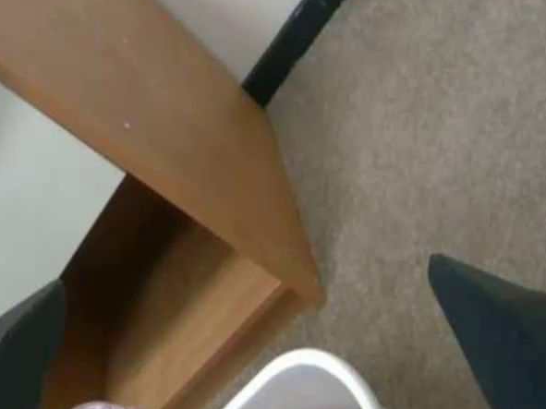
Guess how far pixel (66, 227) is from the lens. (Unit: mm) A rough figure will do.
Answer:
396
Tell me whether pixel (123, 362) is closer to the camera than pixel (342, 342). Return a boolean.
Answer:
false
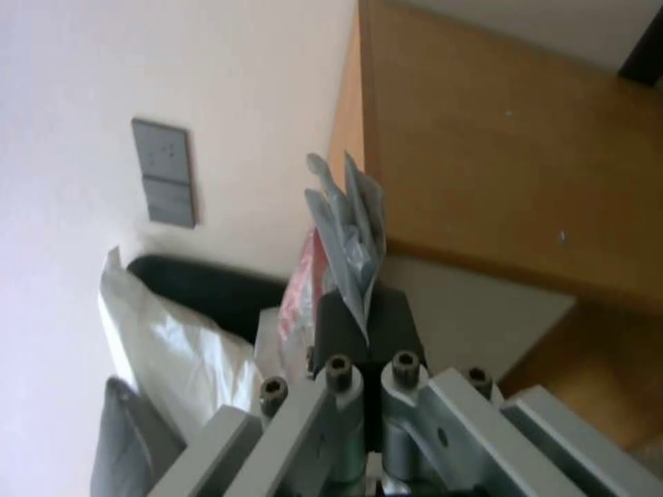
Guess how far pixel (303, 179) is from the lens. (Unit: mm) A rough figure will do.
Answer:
615
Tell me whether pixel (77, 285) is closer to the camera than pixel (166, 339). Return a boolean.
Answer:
false
